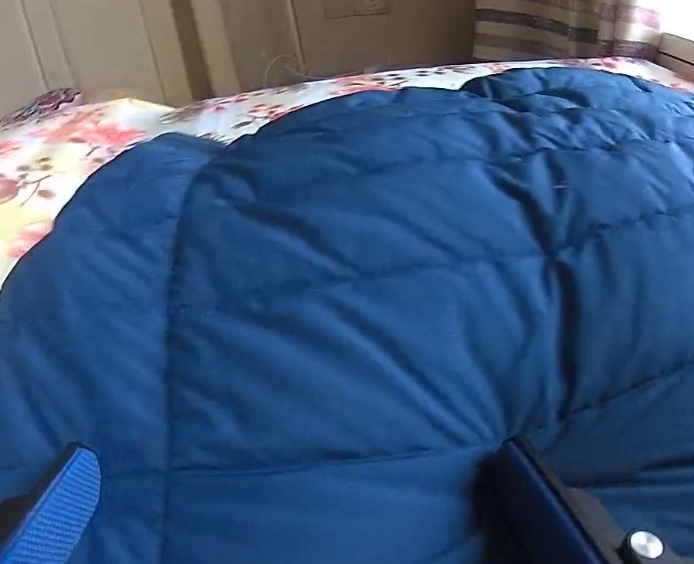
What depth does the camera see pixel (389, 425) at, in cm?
10.6
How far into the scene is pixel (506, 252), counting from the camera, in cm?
13.4
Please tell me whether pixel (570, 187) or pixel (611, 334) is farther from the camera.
pixel (570, 187)
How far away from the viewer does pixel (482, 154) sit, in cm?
16.5
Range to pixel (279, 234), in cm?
14.2
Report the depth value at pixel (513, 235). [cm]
13.8
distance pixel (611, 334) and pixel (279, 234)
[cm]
10.1
